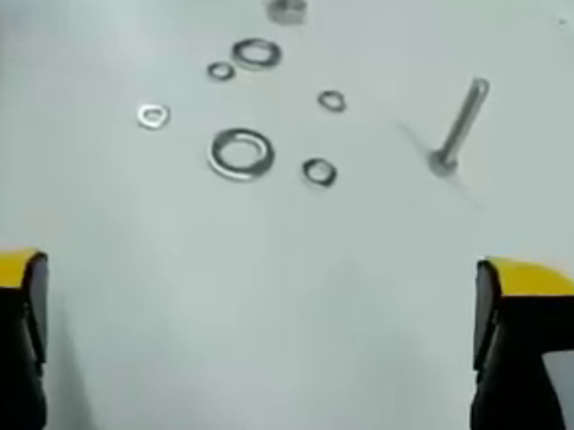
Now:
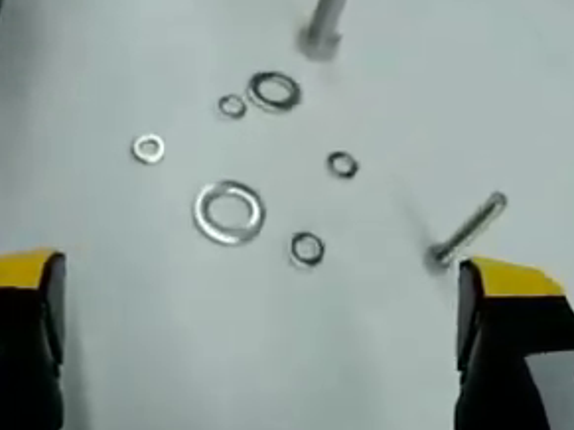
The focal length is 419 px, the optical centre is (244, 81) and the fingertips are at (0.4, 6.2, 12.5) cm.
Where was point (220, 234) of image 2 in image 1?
[235, 173]
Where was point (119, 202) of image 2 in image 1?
[137, 160]
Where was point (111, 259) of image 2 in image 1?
[138, 211]
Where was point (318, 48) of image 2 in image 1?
[288, 14]
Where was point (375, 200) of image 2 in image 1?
[370, 124]
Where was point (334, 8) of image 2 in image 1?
out of view
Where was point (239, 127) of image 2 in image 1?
[231, 86]
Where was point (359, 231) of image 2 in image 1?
[362, 152]
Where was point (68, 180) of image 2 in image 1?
[84, 153]
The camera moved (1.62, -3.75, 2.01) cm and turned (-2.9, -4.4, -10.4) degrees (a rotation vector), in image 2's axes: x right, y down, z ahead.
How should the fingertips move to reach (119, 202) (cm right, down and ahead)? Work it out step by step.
In image 1: (137, 160)
Lens distortion: small
Without the rotation = (137, 160) rotated by (2.9, 4.4, 10.4) degrees = (161, 120)
Parallax in y = 120 − 202 = -82 px
Pixels from centre = 120 − 81 = 39 px
Depth = (focal length × move down − pixels from centre × move ahead) ÷ parallax = (419 × (-3.75) − 39 × 2.01) ÷ (-82) = (-1571.25 − 78.39) ÷ (-82) = -1649.64 ÷ (-82) = 20.1 cm
Right of the camera ≈ -6.4 cm
Down from the camera ≈ 6.2 cm
From the fingertips = (right, down, depth) − fingertips = (-6.4, 6.2, 20.1) − (0.4, 6.2, 12.5) = (-6.8, 0.0, 7.6) cm
Is that point where the fingertips would close? no
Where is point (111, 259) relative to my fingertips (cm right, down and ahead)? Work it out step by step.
In image 1: (138, 211)
Lens distortion: too large to triangulate
Estimated depth ≈ 17.2 cm
Right of the camera ≈ -6.1 cm
Down from the camera ≈ 8.1 cm
From the fingertips = (right, down, depth) − fingertips = (-6.1, 8.1, 17.2) − (0.4, 6.2, 12.5) = (-6.5, 1.9, 4.7) cm
Is that point where the fingertips would close? no
